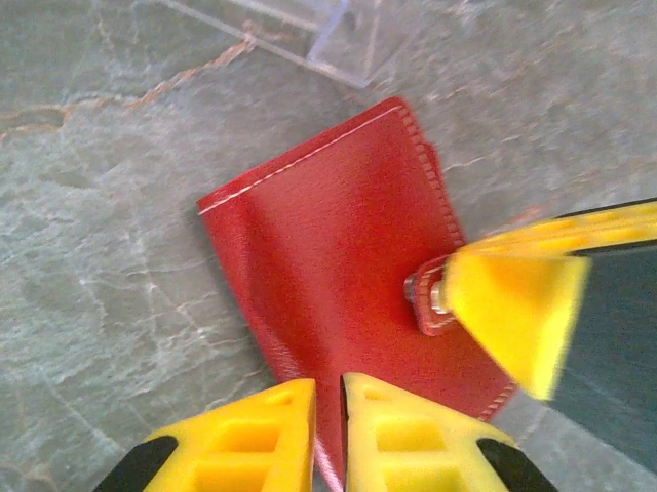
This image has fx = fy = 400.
Q: Nearer to camera: pixel (558, 252), or pixel (566, 146)?
A: pixel (558, 252)
Q: How far away does pixel (634, 421) sit from the point where this was shot?
A: about 8.2cm
Q: Estimate the distance that separates pixel (634, 421) and pixel (566, 146).
A: about 13.9cm
Q: Which is nearer in depth, pixel (504, 202) or pixel (76, 228)?
A: pixel (76, 228)
Q: How far does the camera sit from pixel (142, 431)?
A: about 9.8cm
Q: Say how far pixel (504, 202) is from pixel (142, 431).
A: about 14.8cm
